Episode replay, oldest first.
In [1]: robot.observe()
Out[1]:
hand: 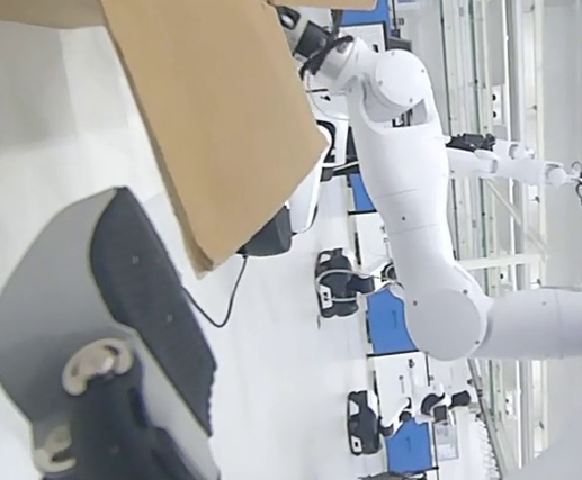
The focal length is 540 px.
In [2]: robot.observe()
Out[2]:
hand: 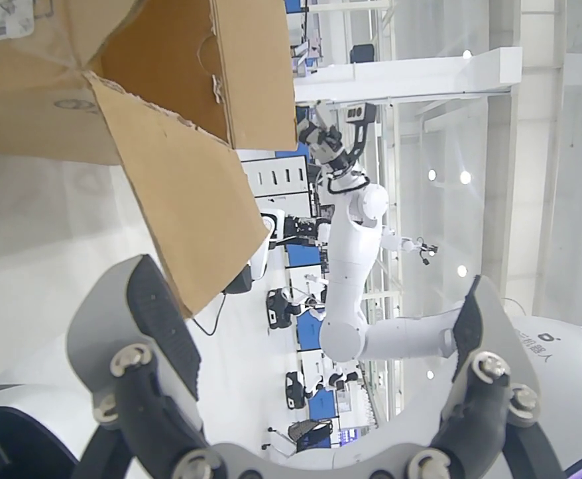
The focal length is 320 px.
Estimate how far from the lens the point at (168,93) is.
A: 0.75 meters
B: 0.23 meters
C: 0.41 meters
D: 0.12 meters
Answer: C
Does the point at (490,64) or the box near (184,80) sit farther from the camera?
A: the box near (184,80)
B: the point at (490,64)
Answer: B
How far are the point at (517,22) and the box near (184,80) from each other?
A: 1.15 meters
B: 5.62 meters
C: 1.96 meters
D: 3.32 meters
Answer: B
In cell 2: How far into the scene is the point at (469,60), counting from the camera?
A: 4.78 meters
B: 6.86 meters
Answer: A
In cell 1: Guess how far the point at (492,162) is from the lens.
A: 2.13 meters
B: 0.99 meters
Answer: A
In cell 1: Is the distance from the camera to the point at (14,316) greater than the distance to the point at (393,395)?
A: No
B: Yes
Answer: A
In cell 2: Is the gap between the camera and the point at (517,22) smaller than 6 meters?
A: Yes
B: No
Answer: A
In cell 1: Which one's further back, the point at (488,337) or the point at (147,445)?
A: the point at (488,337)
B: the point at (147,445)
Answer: A
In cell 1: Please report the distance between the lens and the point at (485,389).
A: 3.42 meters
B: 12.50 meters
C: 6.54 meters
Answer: C
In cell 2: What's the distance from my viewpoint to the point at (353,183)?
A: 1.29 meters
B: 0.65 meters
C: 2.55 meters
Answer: B
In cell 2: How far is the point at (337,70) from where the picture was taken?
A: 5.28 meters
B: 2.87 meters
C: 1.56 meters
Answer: A
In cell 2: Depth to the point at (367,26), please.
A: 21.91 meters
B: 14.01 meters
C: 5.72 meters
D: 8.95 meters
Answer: C
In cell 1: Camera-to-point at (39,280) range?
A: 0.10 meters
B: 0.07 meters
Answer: A
